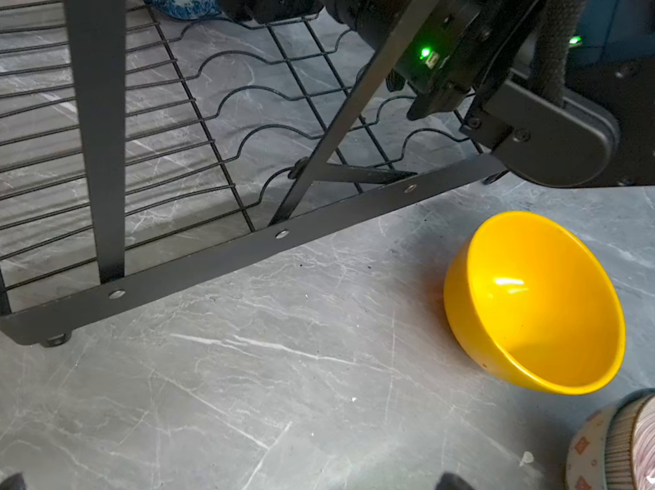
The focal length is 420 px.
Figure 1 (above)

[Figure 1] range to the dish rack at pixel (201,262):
8.5 in.
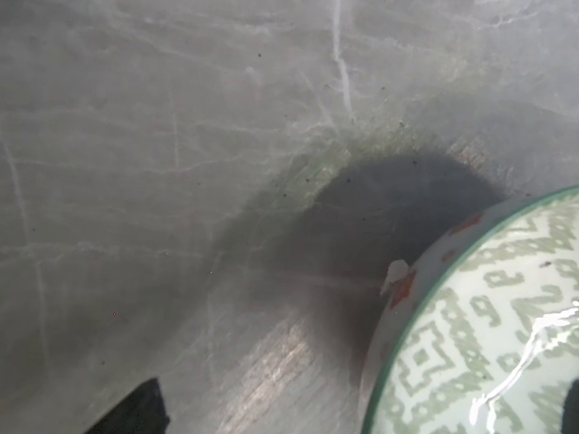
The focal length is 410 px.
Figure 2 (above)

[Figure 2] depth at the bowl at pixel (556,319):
5.4 in.
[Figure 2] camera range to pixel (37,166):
4.9 in.
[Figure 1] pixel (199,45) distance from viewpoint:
13.4 in.
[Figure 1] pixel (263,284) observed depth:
11.2 in.
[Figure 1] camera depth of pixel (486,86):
8.3 in.
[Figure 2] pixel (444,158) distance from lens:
5.4 in.
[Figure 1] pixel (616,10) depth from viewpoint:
8.4 in.
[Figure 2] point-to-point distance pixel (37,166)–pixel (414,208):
4.4 in.
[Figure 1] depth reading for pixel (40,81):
10.7 in.
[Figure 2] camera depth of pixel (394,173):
5.3 in.
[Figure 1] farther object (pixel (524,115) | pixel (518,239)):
Pixel (518,239).
